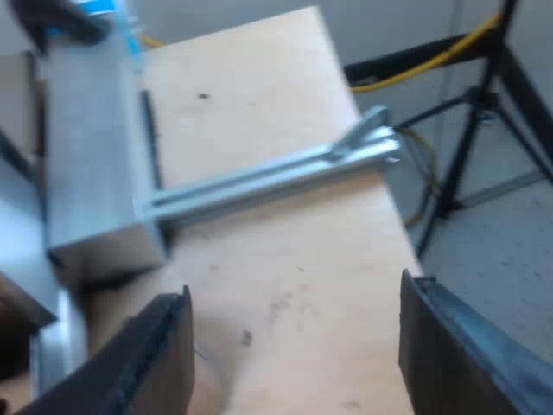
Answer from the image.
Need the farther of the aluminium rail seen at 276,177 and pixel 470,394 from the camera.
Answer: aluminium rail seen at 276,177
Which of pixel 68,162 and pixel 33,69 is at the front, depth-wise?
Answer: pixel 68,162
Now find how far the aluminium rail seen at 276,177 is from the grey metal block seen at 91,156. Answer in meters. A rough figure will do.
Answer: 0.17
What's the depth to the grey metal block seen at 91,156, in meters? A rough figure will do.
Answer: 0.49
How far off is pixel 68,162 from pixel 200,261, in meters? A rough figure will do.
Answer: 0.15
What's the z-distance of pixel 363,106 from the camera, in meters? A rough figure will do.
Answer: 1.60
